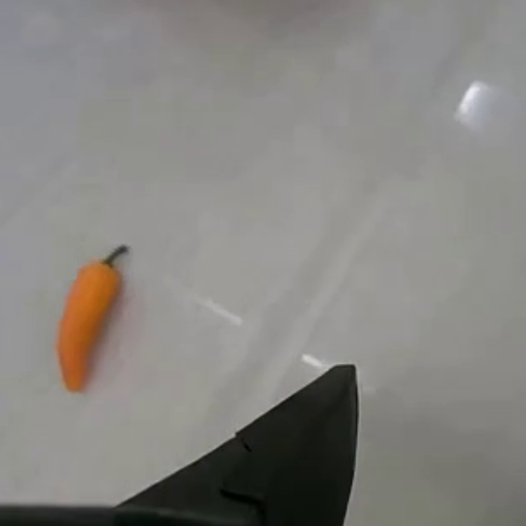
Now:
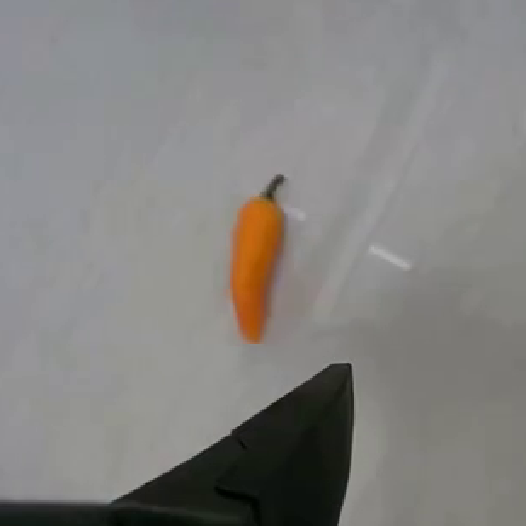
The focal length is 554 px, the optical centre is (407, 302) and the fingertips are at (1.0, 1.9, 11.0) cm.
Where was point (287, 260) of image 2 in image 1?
[120, 324]
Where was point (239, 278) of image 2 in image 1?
[67, 332]
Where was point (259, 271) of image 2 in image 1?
[89, 328]
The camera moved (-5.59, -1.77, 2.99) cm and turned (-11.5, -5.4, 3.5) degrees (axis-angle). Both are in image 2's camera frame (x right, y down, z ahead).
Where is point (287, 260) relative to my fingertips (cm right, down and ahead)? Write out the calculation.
In image 1: (120, 324)
Lens distortion: small
With the camera's turn undone = (120, 324) rotated by (11.5, 5.4, -3.5) degrees = (180, 229)
Disparity in x = 180 - 287 = -107 px
Pixels from centre = 180 - 407 = -227 px
Depth = (focal length * move right - pixels from centre * move ahead) / disparity = (554 * (-5.59) - (-227) * 2.99) / (-107) = (-3096.86 - (-678.73)) / (-107) = -2418.13 / (-107) = 22.6 cm
Right of the camera = (x - centre x) * depth / focal length = (287 - 407) * 22.6 / 554 = -4.9 cm
Down from the camera = (y - centre y) * depth / focal length = (260 - 302) * 22.6 / 554 = -1.7 cm
Offset = (right, down, depth) - fingertips = (-4.9, -1.7, 22.6) - (1.0, 1.9, 11.0) = (-5.9, -3.6, 11.6) cm
Between the fingers? no
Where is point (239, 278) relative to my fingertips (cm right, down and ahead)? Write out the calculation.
In image 1: (67, 332)
Lens distortion: small
With the camera's turn undone = (67, 332) rotated by (11.5, 5.4, -3.5) degrees = (133, 240)
Disparity in x = 133 - 239 = -106 px
Pixels from centre = 133 - 407 = -274 px
Depth = (focal length * move right - pixels from centre * move ahead) / disparity = (554 * (-5.59) - (-274) * 2.99) / (-106) = (-3096.86 - (-819.26)) / (-106) = -2277.6 / (-106) = 21.5 cm
Right of the camera = (x - centre x) * depth / focal length = (239 - 407) * 21.5 / 554 = -6.5 cm
Down from the camera = (y - centre y) * depth / focal length = (278 - 302) * 21.5 / 554 = -0.9 cm
Offset = (right, down, depth) - fingertips = (-6.5, -0.9, 21.5) - (1.0, 1.9, 11.0) = (-7.5, -2.8, 10.5) cm
Between the fingers? no
